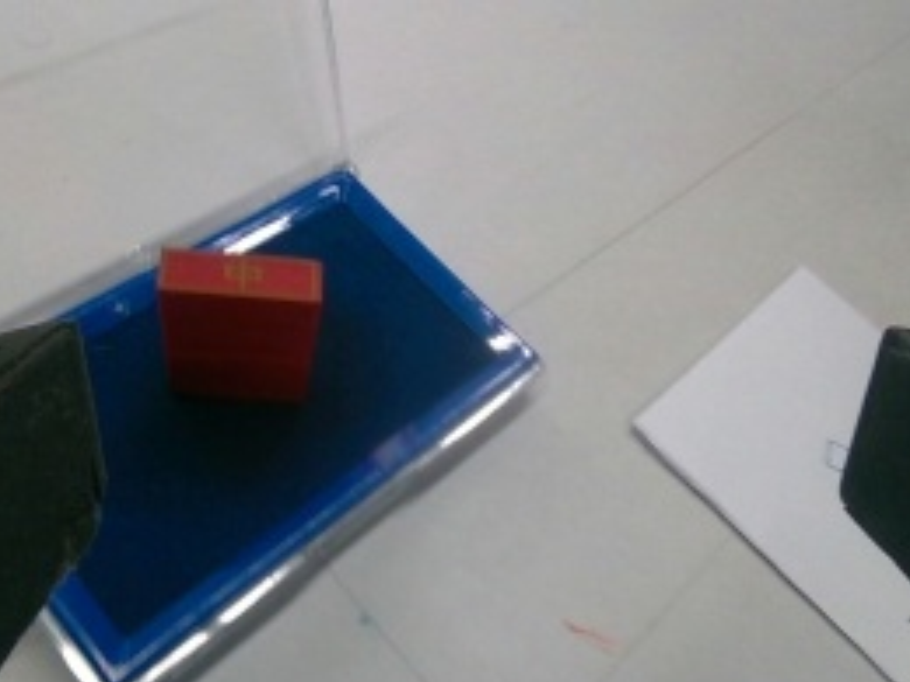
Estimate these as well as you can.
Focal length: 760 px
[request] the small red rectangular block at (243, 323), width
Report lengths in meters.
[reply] 0.033m
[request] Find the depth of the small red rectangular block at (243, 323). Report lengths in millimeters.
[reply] 159mm
